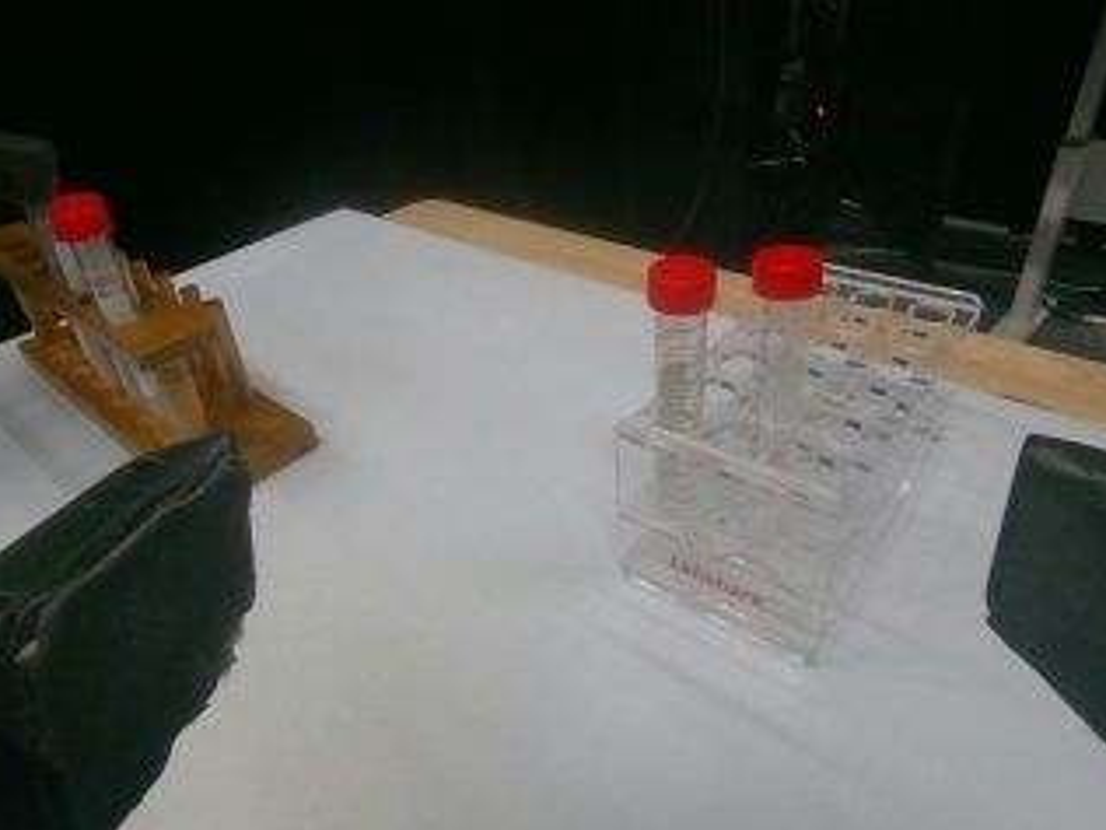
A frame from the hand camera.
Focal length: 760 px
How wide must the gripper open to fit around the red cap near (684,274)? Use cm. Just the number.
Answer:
2
